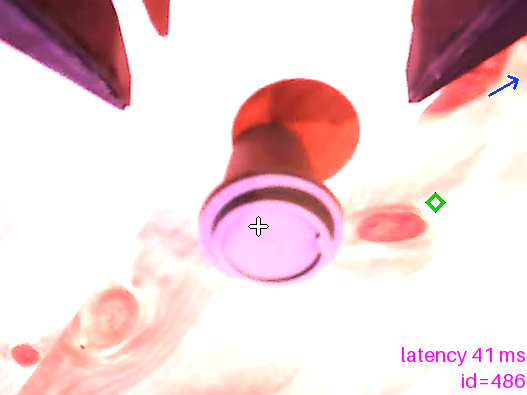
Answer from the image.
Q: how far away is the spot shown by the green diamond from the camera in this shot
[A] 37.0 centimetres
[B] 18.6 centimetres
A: [B]
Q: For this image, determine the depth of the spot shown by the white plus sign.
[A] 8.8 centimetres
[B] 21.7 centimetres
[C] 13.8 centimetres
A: [C]
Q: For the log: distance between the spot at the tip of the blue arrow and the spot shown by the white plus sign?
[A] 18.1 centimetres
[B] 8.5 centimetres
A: [B]
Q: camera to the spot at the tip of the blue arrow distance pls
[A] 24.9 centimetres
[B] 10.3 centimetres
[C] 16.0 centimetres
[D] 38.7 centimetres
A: [C]
